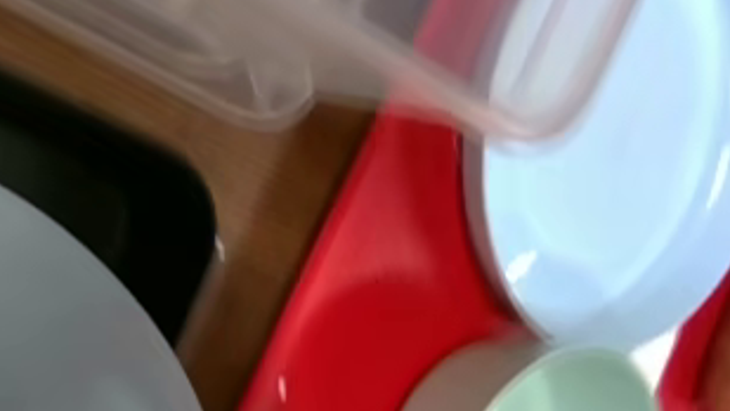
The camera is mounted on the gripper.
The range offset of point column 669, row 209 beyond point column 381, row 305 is 9 cm.
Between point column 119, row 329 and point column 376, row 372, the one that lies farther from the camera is point column 376, row 372.
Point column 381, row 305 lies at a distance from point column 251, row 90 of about 10 cm.
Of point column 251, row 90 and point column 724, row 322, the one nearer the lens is point column 251, row 90.
